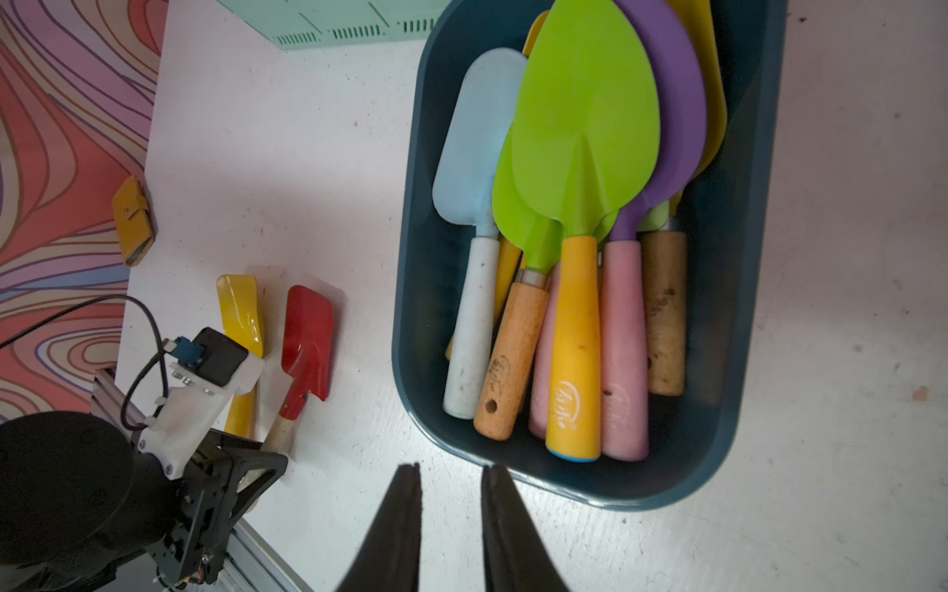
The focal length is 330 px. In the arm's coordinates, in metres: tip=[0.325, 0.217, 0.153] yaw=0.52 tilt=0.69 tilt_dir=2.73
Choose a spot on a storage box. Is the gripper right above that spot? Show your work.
Storage box: pixel (692, 422)
Going straight down, the gripper lands at: (537, 407)
Offset right in the picture: about 0.072 m
Offset up in the picture: about 0.001 m
Picture right, in the arm's axes = (cos(yaw), sin(yaw)) = (cos(0.52), sin(0.52)) = (0.868, 0.497)
Picture up, in the arm's axes = (-sin(yaw), cos(yaw)) = (-0.497, 0.868)
Move = offset right * picture right + offset up * picture up = 0.072 * (0.868, 0.497) + 0.001 * (-0.497, 0.868) = (0.062, 0.037) m
New position = tip + move = (0.325, 0.217) + (0.062, 0.037) = (0.387, 0.254) m
Distance to move = sqrt(0.062^2 + 0.037^2) = 0.072 m
Lined up (within 0.02 m)? 0.072 >= 0.02, so no
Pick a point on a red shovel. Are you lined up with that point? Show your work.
Red shovel: pixel (307, 334)
Going straight down, the gripper lands at: (537, 407)
Offset right in the picture: about -0.222 m
Offset up in the picture: about 0.030 m
Picture right, in the arm's axes = (cos(yaw), sin(yaw)) = (cos(0.52), sin(0.52)) = (0.868, 0.497)
Picture up, in the arm's axes = (-sin(yaw), cos(yaw)) = (-0.497, 0.868)
Move = offset right * picture right + offset up * picture up = -0.222 * (0.868, 0.497) + 0.030 * (-0.497, 0.868) = (-0.208, -0.084) m
New position = tip + move = (0.325, 0.217) + (-0.208, -0.084) = (0.117, 0.133) m
Distance to move = sqrt((-0.208)^2 + (-0.084)^2) = 0.224 m
Lined up (within 0.02 m)? 0.224 >= 0.02, so no
